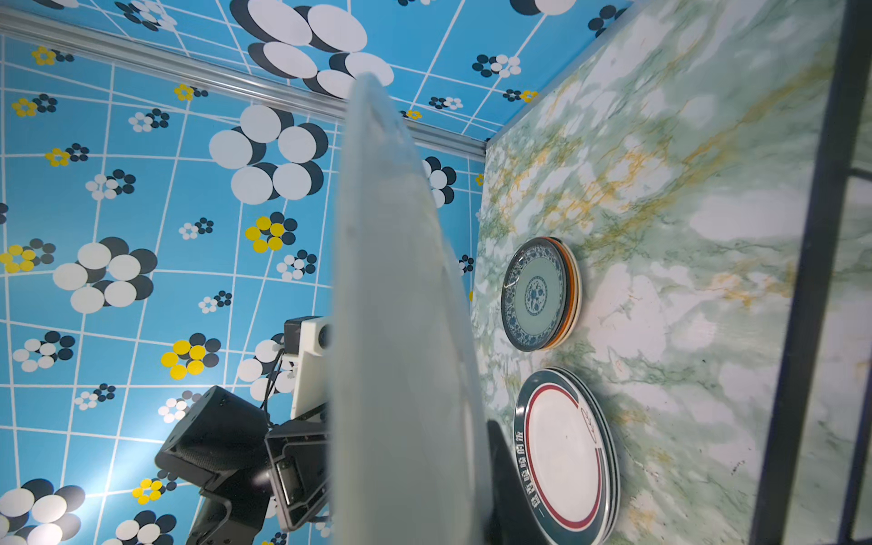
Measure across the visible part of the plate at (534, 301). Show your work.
Actual size ≈ 14.2 cm
Edges: (535, 238), (535, 349)
Apparent size = 349 - 238 = 111 px
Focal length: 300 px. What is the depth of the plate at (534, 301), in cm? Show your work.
Distance = focal length * actual size / apparent size = 300 * 14.2 / 111 = 38.4 cm
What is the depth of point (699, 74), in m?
0.279
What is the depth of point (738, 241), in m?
0.236
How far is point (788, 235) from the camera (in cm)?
21.0
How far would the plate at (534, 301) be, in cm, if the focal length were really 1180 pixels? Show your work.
Distance = focal length * actual size / apparent size = 1180 * 14.2 / 111 = 151.0 cm
